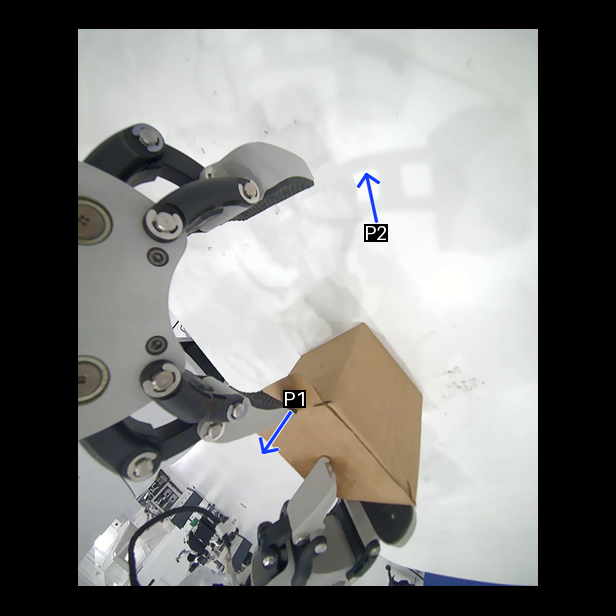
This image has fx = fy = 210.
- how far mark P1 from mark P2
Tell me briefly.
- Straight line: 2691 millimetres.
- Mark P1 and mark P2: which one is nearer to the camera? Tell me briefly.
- Going with mark P2.
